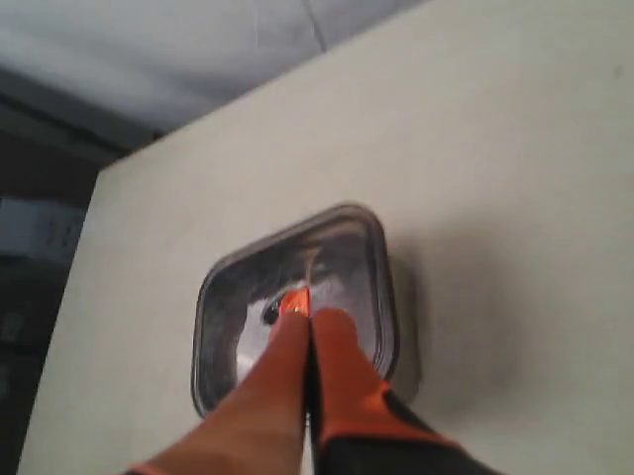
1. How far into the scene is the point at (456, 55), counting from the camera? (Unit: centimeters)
approx. 46.2 cm
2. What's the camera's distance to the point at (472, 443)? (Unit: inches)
approx. 12.8 in
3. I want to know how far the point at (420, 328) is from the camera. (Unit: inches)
approx. 15.0 in
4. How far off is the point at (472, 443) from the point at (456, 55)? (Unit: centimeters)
approx. 33.2 cm
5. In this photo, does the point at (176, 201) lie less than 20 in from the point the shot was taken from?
no
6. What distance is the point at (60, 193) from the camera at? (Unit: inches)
approx. 67.4 in
